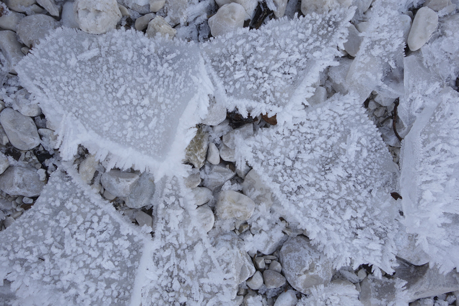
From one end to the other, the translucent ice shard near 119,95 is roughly 8.9 in.
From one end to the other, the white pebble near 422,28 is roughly 2.4 in.
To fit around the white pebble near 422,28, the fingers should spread 1.1 in.
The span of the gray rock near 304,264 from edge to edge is 3.1 in.
